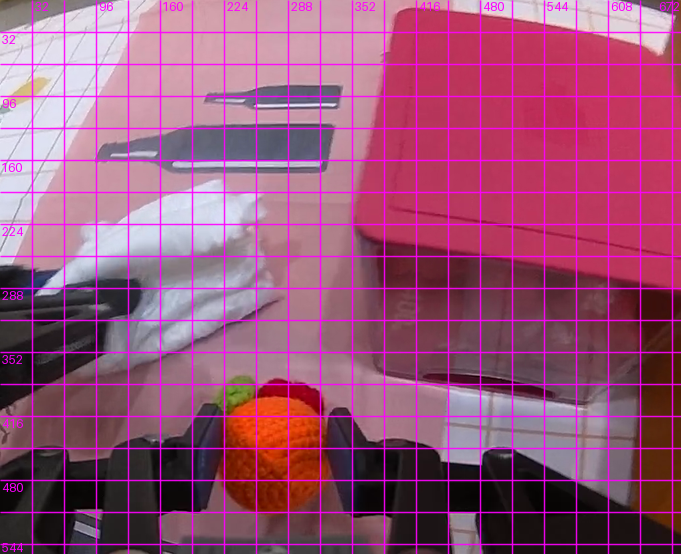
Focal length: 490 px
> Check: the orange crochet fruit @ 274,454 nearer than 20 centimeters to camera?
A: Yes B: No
A
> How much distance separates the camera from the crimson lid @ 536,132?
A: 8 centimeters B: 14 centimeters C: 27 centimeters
B
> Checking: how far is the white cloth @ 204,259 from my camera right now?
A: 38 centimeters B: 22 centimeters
B
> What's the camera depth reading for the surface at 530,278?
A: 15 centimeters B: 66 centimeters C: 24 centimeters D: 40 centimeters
A
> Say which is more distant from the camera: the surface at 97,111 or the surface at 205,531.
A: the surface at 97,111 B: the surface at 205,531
A
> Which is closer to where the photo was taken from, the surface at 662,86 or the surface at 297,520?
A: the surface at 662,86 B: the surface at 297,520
A
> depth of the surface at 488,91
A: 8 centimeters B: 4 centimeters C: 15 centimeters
C
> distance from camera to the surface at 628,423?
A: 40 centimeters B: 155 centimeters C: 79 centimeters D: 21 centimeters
D
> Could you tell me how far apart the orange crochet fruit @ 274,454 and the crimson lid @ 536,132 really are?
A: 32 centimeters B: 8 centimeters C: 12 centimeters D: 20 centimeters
C
